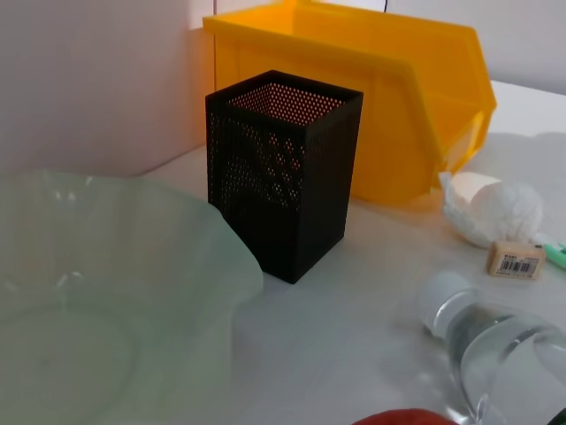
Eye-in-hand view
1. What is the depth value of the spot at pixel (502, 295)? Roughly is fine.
I'd say 352 millimeters.
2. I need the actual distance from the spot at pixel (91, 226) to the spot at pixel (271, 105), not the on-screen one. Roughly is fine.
They're about 147 millimeters apart.
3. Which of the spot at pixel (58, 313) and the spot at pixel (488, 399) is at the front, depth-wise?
The spot at pixel (488, 399).
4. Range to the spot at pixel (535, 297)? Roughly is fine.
I'd say 351 millimeters.
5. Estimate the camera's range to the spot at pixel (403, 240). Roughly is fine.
Close to 401 millimeters.
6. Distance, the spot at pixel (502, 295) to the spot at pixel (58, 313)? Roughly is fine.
That's roughly 274 millimeters.
